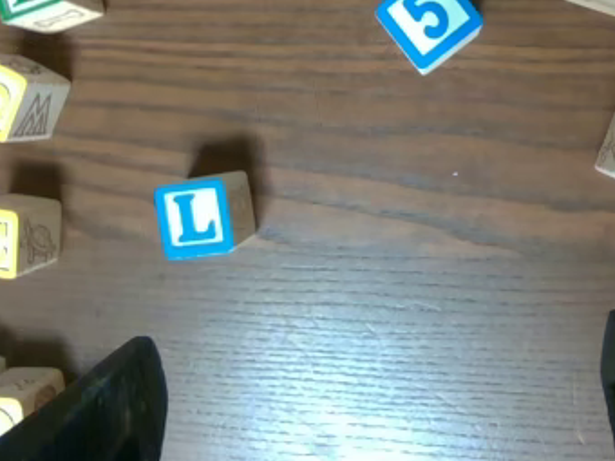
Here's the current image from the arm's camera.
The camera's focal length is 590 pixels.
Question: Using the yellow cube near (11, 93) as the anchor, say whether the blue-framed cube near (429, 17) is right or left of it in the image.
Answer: Right

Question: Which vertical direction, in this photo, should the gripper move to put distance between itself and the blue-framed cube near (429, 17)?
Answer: Down

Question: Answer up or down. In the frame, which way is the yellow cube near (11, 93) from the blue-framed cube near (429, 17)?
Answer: Down

